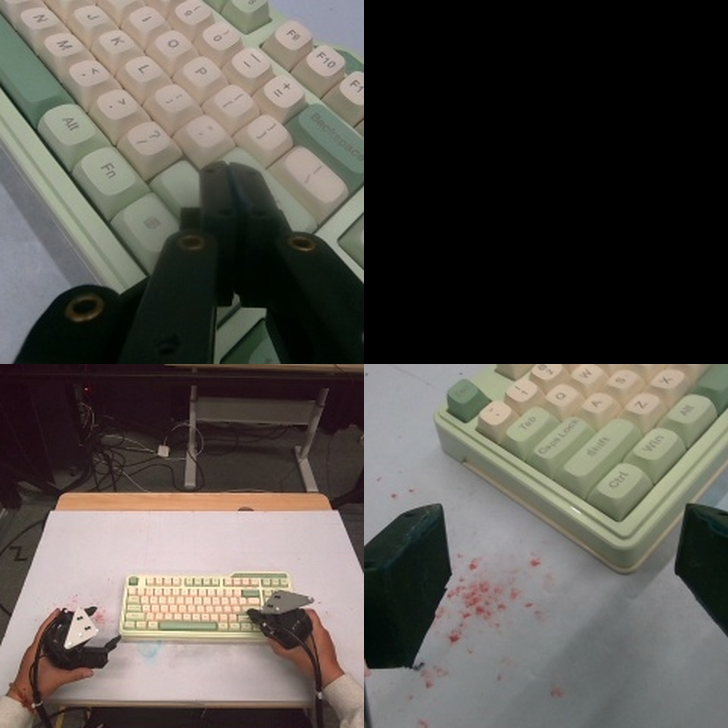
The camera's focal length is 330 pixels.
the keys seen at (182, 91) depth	13.0 cm
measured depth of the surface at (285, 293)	6.6 cm
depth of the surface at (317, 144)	12.2 cm
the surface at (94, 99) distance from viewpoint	12.6 cm
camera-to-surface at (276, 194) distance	11.3 cm
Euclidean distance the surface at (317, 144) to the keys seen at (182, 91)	5.6 cm
